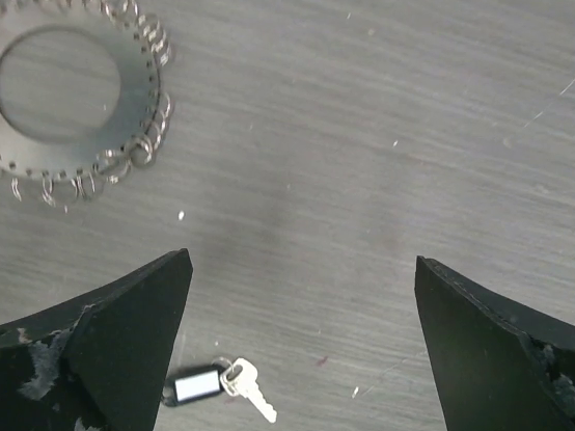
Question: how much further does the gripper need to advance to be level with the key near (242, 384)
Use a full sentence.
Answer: Depth-wise, along the approach, the key near (242, 384) lies in front of the fingers by 13 millimeters.

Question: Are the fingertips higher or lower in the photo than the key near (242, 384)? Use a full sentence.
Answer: In the photo, the fingertips appear higher than the key near (242, 384).

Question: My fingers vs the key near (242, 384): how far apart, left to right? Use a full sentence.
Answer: Relative to the jaws, the side-to-side position of the key near (242, 384) is 45 millimeters to the left.

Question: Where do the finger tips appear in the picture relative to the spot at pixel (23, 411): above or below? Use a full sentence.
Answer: The finger tips appear above the spot at pixel (23, 411) in the picture.

